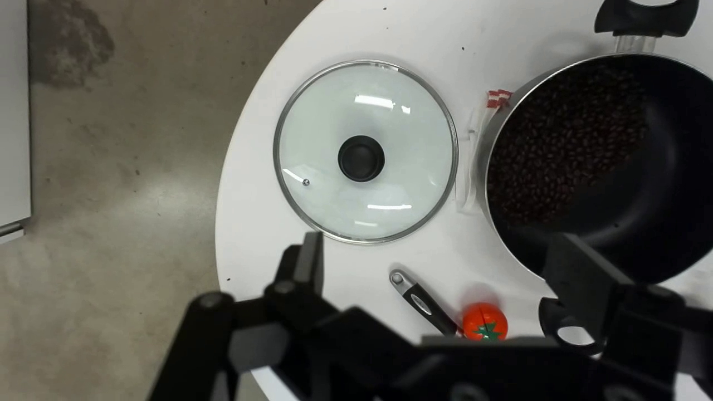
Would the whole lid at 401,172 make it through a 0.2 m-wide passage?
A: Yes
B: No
B
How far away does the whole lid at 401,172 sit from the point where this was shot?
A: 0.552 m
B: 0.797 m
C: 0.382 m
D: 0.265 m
A
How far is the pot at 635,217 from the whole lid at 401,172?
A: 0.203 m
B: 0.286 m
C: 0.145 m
B
